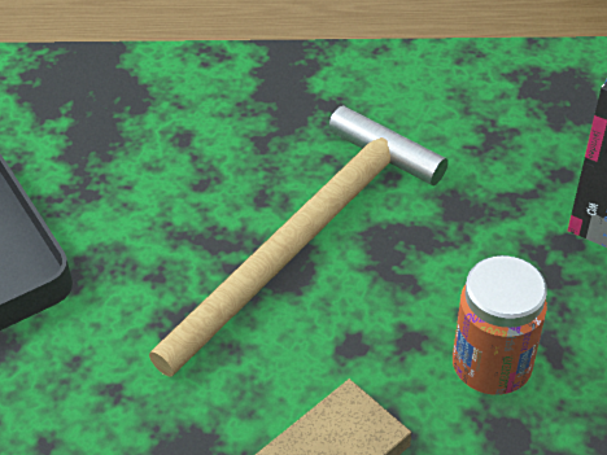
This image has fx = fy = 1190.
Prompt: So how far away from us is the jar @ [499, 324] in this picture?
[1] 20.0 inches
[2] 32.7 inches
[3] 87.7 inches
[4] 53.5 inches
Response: 2

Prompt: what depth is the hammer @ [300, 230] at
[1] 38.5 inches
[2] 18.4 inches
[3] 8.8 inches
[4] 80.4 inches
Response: 1

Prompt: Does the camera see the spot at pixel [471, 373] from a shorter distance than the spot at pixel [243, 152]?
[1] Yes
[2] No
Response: 1

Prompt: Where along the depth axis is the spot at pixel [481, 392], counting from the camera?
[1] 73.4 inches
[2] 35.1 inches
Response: 2

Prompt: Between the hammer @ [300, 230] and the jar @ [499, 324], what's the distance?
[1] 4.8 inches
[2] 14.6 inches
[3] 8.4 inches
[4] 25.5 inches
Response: 3

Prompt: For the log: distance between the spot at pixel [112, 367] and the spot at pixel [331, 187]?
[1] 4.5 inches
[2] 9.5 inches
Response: 2

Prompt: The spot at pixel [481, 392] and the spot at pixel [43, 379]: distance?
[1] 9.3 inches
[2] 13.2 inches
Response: 2

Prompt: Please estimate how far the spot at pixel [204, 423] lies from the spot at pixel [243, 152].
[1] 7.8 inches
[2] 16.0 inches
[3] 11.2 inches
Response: 3

